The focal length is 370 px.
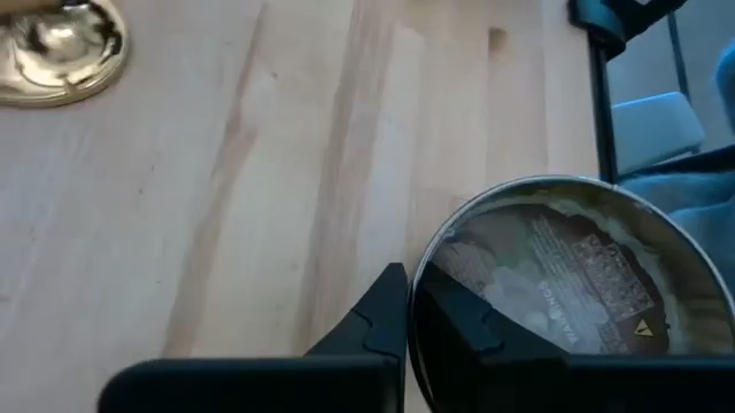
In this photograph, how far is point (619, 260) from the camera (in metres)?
0.12

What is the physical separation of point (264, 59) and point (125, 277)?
118mm

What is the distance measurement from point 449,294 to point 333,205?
0.11m

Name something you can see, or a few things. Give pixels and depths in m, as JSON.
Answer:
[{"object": "jar", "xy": [466, 327], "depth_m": 0.067}]

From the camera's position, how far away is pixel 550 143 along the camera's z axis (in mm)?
240

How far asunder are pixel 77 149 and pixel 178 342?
0.09m

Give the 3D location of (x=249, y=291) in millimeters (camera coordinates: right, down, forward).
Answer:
(-51, 35, 157)

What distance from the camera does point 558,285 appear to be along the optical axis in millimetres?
119

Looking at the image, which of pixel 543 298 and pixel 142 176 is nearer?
pixel 543 298

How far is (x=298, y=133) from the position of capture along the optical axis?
0.597ft

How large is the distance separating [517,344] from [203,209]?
0.14 m

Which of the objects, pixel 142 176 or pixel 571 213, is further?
pixel 142 176

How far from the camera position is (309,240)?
6.73 inches

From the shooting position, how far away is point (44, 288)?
0.13 m

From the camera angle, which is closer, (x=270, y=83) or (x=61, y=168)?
(x=61, y=168)

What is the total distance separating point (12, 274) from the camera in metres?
0.13

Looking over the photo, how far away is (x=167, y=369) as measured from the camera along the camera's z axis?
3.5 cm

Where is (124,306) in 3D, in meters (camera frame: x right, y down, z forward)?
(-0.094, 0.037, 0.140)
